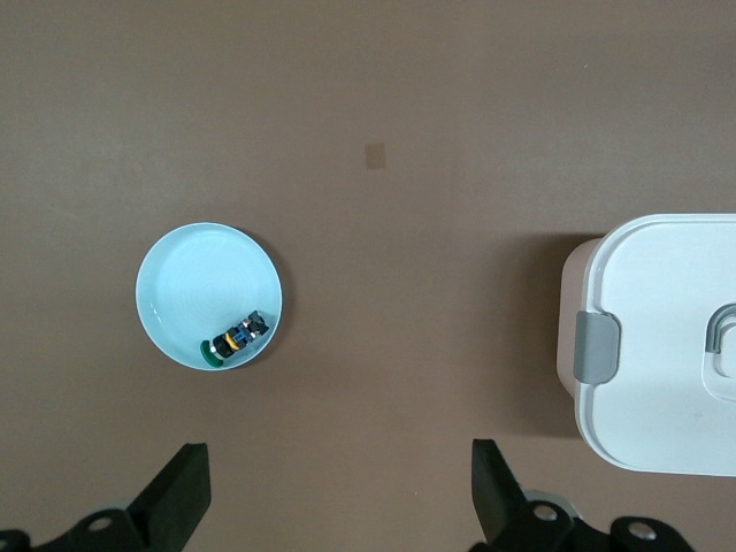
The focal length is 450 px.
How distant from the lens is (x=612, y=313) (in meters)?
0.39

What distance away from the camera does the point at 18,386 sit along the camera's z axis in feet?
1.94

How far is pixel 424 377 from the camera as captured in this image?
0.56 meters

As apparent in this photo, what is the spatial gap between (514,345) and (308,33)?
1.468ft

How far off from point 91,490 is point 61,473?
47 mm

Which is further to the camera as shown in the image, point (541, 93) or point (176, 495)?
point (541, 93)

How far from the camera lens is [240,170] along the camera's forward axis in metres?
0.54

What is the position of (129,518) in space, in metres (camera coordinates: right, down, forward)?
(-0.059, 0.057, 0.107)

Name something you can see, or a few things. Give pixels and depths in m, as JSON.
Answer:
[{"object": "box", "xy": [673, 345], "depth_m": 0.387}]

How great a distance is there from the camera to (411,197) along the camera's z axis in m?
0.54

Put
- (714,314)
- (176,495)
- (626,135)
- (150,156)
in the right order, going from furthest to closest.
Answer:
(150,156) → (626,135) → (714,314) → (176,495)

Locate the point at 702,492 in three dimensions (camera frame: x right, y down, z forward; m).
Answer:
(0.414, 0.265, 0.554)

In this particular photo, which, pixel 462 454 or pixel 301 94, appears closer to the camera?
pixel 301 94

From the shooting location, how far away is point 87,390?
0.59 meters

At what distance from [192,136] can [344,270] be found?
24.8 cm

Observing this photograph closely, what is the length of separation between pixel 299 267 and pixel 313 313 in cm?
6.0

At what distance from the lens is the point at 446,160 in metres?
0.53

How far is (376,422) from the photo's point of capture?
56.8cm
